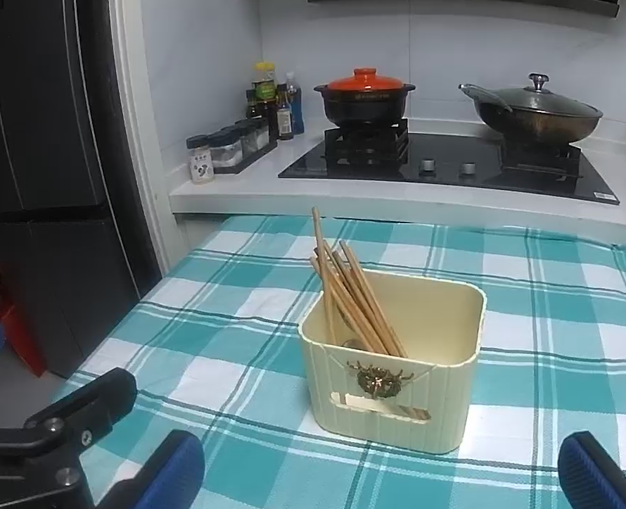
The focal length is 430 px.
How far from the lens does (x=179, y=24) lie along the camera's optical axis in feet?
3.01

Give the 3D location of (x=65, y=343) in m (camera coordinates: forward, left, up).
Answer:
(1.456, 0.972, -0.309)

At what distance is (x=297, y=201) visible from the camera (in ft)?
2.90

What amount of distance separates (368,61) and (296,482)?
1.20 meters

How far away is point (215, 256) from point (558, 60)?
107.2cm

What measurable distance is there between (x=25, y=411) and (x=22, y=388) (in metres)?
0.17

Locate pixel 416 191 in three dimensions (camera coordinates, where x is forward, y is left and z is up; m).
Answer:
(0.832, -0.200, 0.126)

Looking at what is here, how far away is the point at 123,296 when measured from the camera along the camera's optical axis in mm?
1140

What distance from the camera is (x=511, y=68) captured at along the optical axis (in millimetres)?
1094

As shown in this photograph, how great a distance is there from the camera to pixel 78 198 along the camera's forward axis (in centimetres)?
103.1

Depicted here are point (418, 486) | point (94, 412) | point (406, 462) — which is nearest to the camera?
point (94, 412)

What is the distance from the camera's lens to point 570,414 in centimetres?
38.5

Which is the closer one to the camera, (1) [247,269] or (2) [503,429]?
(2) [503,429]

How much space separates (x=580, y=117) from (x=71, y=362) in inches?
73.47

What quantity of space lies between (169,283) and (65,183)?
0.58 meters

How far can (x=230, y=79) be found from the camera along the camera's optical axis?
46.21 inches

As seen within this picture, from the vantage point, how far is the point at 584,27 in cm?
94.2

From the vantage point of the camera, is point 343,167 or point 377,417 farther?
point 343,167

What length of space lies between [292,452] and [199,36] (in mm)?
1012

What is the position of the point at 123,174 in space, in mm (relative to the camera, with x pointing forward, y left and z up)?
(912, 436, 189)

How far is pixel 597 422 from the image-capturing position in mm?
366

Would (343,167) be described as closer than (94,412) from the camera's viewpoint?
No

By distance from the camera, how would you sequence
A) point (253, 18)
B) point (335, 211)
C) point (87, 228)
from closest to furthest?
point (335, 211) → point (87, 228) → point (253, 18)
